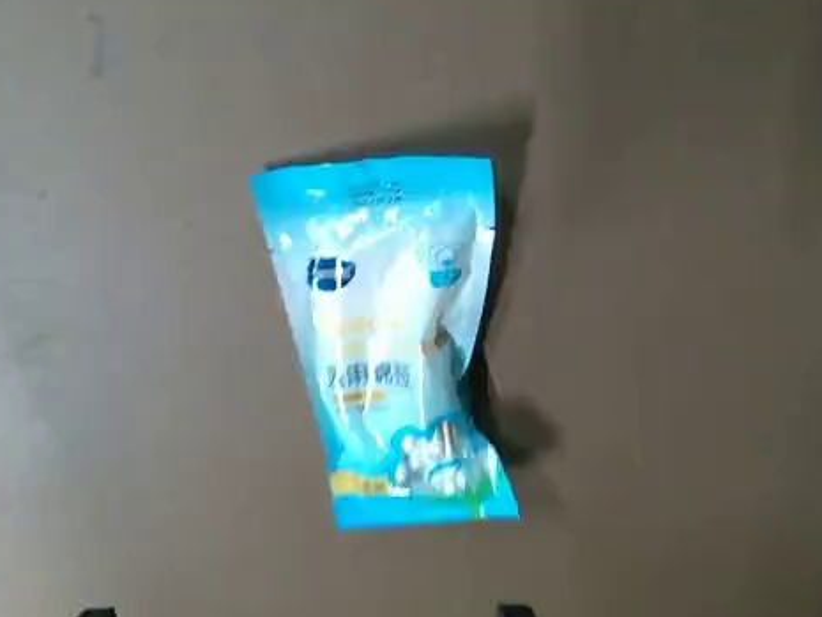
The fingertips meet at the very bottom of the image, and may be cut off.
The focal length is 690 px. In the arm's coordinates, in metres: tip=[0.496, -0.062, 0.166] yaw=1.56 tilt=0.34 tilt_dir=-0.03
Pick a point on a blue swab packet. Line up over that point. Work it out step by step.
Blue swab packet: at (393, 349)
Going straight down, the gripper lands at: (333, 344)
Error right in the image ~ 0.025 m
Error up in the image ~ 0.000 m
Image right, in the arm's axes = (cos(yaw), sin(yaw)) = (cos(1.56), sin(1.56)) = (0.011, 1.000)
Image up, in the arm's axes = (-sin(yaw), cos(yaw)) = (-1.000, 0.011)
Move = error right * image right + error up * image up = 0.025 * (0.011, 1.000) + 0.000 * (-1.000, 0.011) = (0.000, 0.025) m
Target = tip + move = (0.496, -0.062) + (0.000, 0.025) = (0.496, -0.037) m
Length of the move = sqrt(0.000**2 + 0.025**2) = 0.025 m
Lined up before moving (within 0.02 m)? 0.025 >= 0.02, so no
